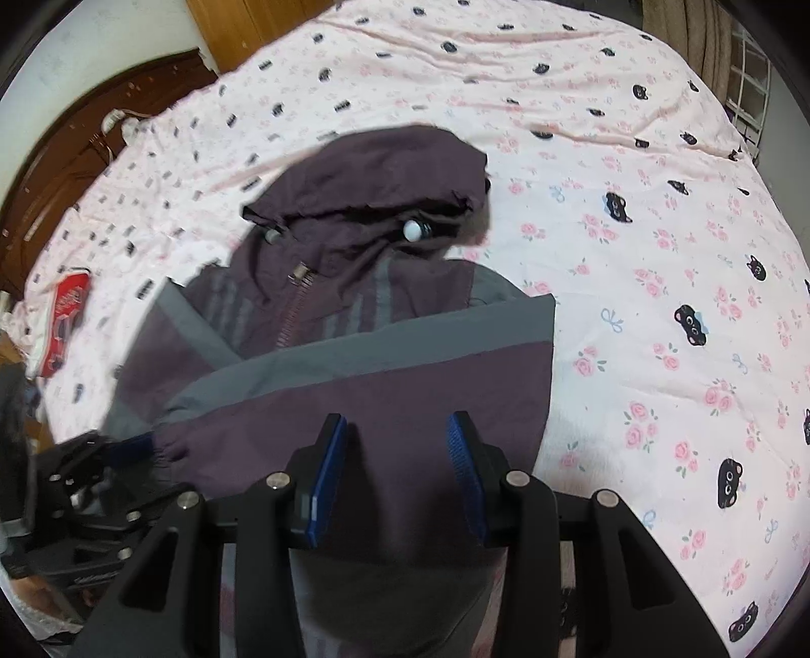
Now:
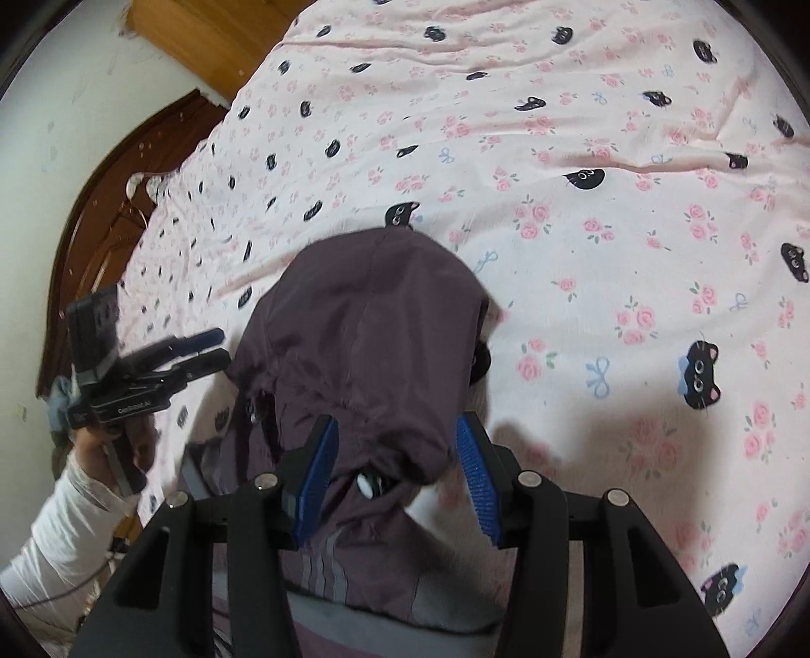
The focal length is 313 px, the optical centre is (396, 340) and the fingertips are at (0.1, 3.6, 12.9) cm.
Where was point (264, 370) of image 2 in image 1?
[287, 206]
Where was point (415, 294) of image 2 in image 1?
[446, 150]
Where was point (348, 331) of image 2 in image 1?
[389, 165]
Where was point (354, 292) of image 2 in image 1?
[393, 148]
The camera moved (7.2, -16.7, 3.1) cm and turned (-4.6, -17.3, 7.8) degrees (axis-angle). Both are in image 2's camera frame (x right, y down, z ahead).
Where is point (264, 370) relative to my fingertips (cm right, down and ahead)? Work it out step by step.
In image 1: (287, 206)
Lens distortion: too large to triangulate
Depth by eye ≈ 24.5 cm
Right of the camera ≈ -11.1 cm
Down from the camera ≈ 2.5 cm
From the fingertips = (right, down, depth) - fingertips = (-11.1, 2.5, 24.5) - (0.1, 3.6, 12.9) = (-11.2, -1.1, 11.6) cm
Between the fingers? no
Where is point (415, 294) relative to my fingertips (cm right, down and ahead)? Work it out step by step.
In image 1: (446, 150)
Lens distortion: too large to triangulate
Depth by eye ≈ 16.6 cm
Right of the camera = (x - centre x) × depth / focal length = (415 - 396) × 16.6 / 313 = 1.0 cm
Down from the camera = (y - centre y) × depth / focal length = (294 - 340) × 16.6 / 313 = -2.4 cm
From the fingertips = (right, down, depth) - fingertips = (1.0, -2.4, 16.6) - (0.1, 3.6, 12.9) = (0.9, -6.0, 3.7) cm
Between the fingers? no
